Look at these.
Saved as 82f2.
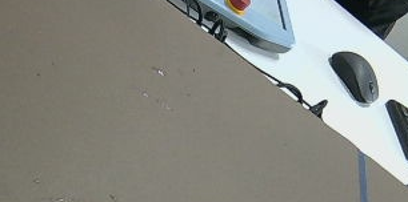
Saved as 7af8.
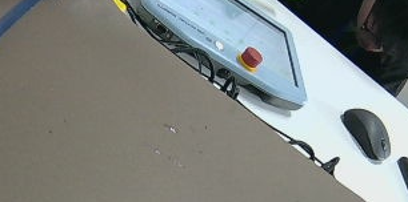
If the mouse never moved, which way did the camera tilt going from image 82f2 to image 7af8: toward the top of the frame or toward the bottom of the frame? toward the top of the frame
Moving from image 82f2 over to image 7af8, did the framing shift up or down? up
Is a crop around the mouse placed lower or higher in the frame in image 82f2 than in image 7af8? higher
